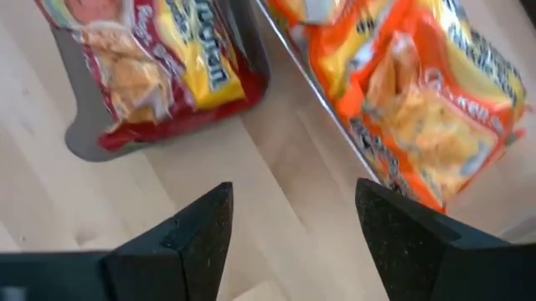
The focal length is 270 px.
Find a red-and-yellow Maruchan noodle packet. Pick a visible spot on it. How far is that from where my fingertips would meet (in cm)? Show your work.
Where the fingertips would meet: at (295, 195), depth ≈ 10.9 cm
Red-and-yellow Maruchan noodle packet: at (430, 107), depth ≈ 17.2 cm
Forward = object depth − fingertip depth = 17.2 − 10.9 = 6.3 cm
Right of the fingertips ≈ 9.2 cm
Down from the fingertips ≈ -4.5 cm
Distance = √(forward² + right² + down²) = √(6.3² + 9.2² + (-4.5)²) = 12.0 cm
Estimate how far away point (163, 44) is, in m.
0.178
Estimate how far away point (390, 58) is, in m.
0.175
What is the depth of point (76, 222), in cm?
25.2
